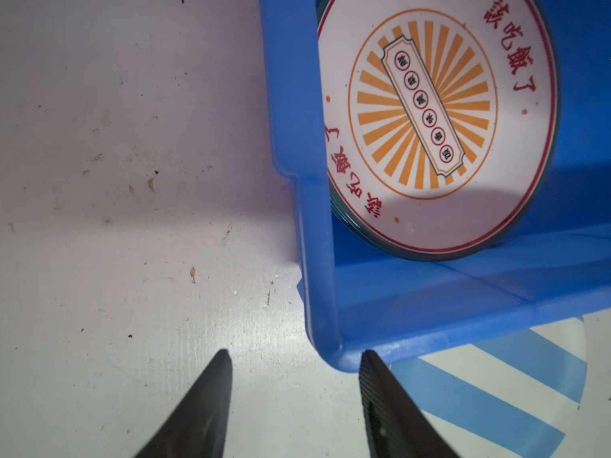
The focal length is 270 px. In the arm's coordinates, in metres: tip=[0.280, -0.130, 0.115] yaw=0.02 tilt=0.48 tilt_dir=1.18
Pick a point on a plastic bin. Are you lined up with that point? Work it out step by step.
Plastic bin: pixel (586, 256)
Going straight down, the gripper lands at: (264, 285)
Gap right in the image ~ 0.201 m
Gap up in the image ~ 0.022 m
Image right, in the arm's axes = (cos(yaw), sin(yaw)) = (cos(0.02), sin(0.02)) = (1.000, 0.020)
Image up, in the arm's axes = (-sin(yaw), cos(yaw)) = (-0.020, 1.000)
Move = gap right * image right + gap up * image up = 0.201 * (1.000, 0.020) + 0.022 * (-0.020, 1.000) = (0.201, 0.026) m
Goal = tip + move = (0.280, -0.130) + (0.201, 0.026) = (0.481, -0.104) m
Distance to move = sqrt(0.201**2 + 0.026**2) = 0.203 m
Lined up (within 0.02 m)? 0.203 >= 0.02, so no
